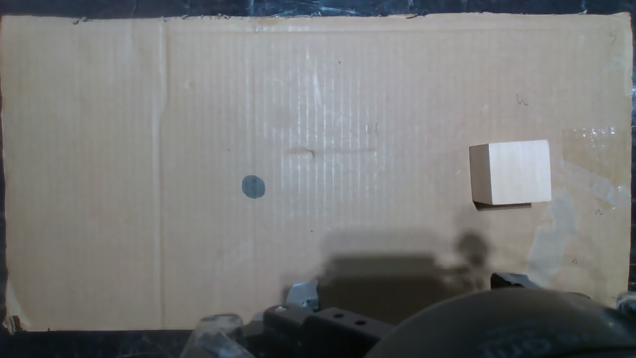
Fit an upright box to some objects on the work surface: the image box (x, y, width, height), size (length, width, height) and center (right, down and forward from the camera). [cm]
1. wooden cube: [469, 140, 82, 65], [5.3, 5.0, 4.9], [16.3, -0.5, 39.1] cm

